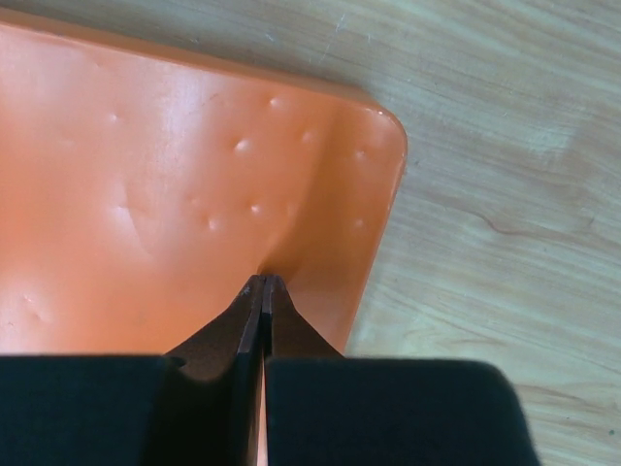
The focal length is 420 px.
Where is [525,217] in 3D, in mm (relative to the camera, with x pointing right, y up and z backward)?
(103, 7, -208)

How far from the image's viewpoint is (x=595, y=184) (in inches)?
7.93

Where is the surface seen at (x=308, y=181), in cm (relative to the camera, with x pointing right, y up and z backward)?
(-0.1, 1.7, -13.5)

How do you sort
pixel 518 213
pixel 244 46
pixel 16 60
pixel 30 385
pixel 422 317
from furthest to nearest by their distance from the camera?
pixel 422 317, pixel 518 213, pixel 244 46, pixel 16 60, pixel 30 385

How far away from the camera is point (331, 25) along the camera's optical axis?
0.174m

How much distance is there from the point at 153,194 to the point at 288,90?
5.4 cm

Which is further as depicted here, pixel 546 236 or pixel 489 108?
pixel 546 236

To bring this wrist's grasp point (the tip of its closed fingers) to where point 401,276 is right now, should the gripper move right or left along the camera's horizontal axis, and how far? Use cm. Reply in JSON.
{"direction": "right", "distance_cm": 6.3}

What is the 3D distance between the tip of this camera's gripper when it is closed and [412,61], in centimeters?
11.3

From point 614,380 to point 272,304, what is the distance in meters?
0.236

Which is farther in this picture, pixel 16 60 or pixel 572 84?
pixel 572 84

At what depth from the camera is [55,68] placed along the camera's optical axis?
0.116 metres

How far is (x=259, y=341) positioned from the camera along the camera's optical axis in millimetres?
86

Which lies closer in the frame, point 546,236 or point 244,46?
point 244,46

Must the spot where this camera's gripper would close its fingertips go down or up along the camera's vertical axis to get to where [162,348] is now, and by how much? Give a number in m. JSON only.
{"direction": "down", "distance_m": 0.025}

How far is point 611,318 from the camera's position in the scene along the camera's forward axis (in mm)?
230

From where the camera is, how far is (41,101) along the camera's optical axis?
4.68 inches

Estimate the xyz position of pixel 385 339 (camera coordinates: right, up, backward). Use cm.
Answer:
(4.2, -6.0, -23.7)

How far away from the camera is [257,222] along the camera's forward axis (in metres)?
0.139

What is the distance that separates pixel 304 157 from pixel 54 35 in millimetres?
80

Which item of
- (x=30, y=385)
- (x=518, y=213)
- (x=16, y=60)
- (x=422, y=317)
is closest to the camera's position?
(x=30, y=385)

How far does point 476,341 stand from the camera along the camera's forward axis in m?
0.237

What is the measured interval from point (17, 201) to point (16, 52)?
0.151 ft

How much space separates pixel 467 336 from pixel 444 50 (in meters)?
0.149

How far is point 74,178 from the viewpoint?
5.05 inches

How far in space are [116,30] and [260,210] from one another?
111 millimetres

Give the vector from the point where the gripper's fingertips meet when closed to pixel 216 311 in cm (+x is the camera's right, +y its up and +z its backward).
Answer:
(-1.9, -1.0, -0.2)
